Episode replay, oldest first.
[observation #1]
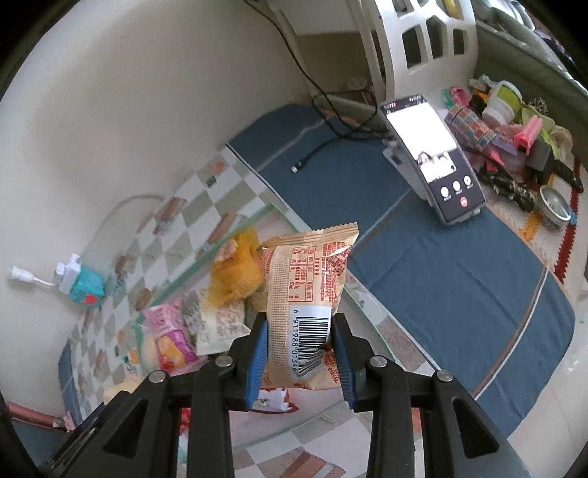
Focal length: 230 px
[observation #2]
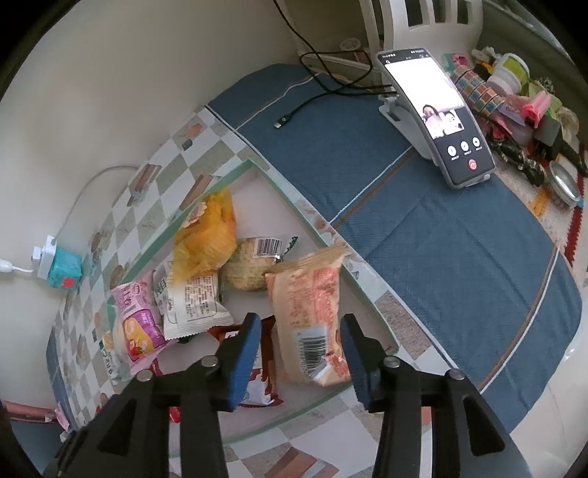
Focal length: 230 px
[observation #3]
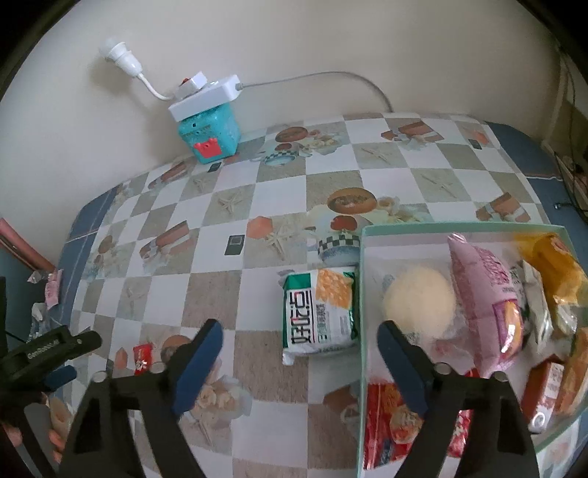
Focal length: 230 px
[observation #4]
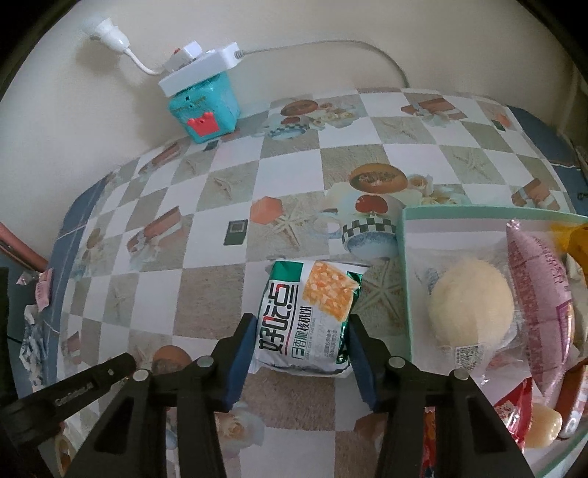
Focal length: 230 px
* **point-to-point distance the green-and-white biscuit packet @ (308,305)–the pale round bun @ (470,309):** 8.7 centimetres.
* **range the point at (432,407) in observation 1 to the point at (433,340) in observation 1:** 15.8 centimetres.
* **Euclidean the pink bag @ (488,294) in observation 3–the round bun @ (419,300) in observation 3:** 5.0 centimetres.
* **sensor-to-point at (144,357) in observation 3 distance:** 18.9 centimetres.
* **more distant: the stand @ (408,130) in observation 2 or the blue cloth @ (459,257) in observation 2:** The stand.
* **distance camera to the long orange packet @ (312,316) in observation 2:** 13.8 centimetres.
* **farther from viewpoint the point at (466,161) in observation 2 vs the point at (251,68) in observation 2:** The point at (251,68) in observation 2.
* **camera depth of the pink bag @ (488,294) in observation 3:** 10.5 centimetres.
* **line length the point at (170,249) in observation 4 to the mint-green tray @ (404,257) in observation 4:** 20.9 centimetres.
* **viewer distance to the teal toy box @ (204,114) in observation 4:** 23.7 centimetres.
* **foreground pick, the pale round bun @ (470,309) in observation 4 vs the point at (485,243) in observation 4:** The pale round bun @ (470,309) in observation 4.
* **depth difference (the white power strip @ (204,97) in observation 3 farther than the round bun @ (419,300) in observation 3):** 10.7 centimetres.
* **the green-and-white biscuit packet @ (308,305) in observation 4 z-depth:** 11.7 centimetres.
